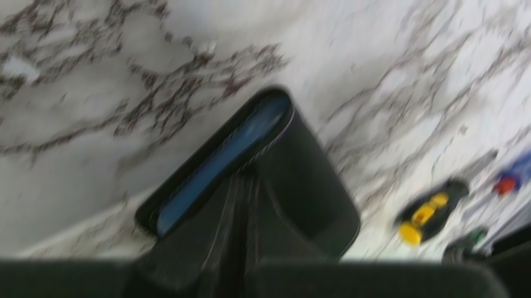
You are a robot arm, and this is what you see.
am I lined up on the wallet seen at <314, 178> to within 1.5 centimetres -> Nope
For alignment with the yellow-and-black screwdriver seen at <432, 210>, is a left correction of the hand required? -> Nope
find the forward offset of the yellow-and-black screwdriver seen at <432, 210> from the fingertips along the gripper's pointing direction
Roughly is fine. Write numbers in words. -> Eight centimetres
